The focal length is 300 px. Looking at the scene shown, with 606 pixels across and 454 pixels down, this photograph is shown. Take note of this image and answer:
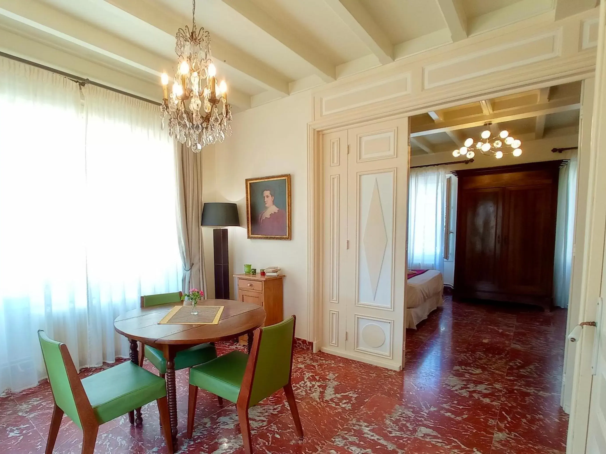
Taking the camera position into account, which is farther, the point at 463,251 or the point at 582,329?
the point at 463,251

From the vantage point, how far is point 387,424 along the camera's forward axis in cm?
207

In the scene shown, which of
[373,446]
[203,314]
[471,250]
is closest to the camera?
[373,446]

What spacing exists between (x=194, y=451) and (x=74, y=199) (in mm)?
2437

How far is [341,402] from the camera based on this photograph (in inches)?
91.9

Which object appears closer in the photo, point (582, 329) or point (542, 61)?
point (582, 329)

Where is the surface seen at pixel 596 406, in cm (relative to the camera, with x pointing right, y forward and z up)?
(116, 117, -71)

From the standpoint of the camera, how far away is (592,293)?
4.02 feet

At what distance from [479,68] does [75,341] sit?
14.1 ft

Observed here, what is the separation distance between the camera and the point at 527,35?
2171 millimetres

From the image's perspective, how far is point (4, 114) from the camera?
242cm

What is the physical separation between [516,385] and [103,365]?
12.8 feet

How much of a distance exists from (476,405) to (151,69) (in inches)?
159

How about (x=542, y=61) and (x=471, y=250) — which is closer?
(x=542, y=61)

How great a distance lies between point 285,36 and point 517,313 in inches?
202

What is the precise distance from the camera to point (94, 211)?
2.94 m

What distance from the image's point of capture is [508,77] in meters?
2.25

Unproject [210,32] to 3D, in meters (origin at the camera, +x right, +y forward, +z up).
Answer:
(-0.78, 2.51, 1.65)

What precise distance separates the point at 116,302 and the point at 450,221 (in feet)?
18.8

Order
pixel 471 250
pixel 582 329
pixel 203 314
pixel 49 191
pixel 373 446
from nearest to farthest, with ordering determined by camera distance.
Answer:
pixel 582 329 < pixel 373 446 < pixel 203 314 < pixel 49 191 < pixel 471 250

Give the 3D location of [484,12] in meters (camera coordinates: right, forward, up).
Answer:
(1.42, 2.30, 1.68)

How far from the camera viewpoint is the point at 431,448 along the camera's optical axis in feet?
6.03

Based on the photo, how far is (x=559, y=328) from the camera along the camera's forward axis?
12.9ft
